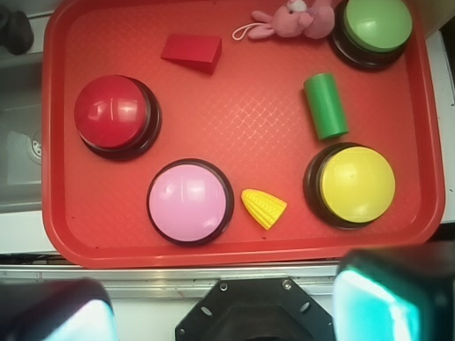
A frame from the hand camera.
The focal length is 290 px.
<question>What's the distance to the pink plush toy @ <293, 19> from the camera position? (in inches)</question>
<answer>11.1 in.</answer>
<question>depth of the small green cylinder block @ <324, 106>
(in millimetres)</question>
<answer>Looks like 276 mm.</answer>
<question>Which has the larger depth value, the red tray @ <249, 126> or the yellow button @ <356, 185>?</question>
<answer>The red tray is deeper.</answer>
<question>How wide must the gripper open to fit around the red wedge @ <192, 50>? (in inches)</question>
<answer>About 1.3 in.</answer>
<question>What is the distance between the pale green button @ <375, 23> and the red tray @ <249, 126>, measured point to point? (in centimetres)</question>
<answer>Approximately 16.1 cm.</answer>
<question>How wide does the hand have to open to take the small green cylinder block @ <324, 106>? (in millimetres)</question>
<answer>I'd say 30 mm.</answer>
